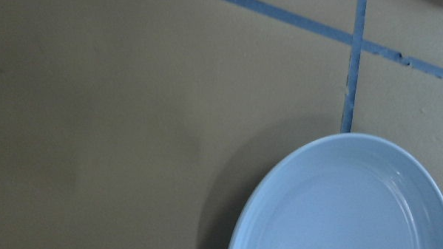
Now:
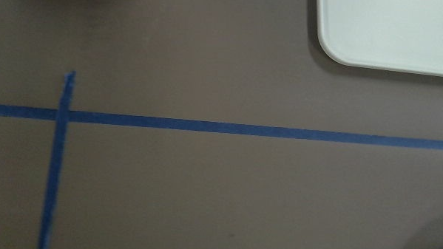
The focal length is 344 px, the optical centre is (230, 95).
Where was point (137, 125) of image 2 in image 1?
out of view
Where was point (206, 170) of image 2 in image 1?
out of view
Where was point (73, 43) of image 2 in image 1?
out of view
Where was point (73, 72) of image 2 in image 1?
out of view
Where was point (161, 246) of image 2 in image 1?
out of view
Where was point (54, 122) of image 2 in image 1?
out of view
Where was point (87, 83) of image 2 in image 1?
out of view
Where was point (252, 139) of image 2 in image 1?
out of view
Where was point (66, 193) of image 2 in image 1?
out of view
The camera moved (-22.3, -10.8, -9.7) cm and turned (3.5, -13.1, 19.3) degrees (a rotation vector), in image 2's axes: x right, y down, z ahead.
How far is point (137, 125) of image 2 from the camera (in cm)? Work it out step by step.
In image 1: out of view, so can't triangulate
Estimated depth ≈ 33.4 cm
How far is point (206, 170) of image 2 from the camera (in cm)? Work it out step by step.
In image 1: out of view, so can't triangulate
Estimated depth ≈ 33.1 cm
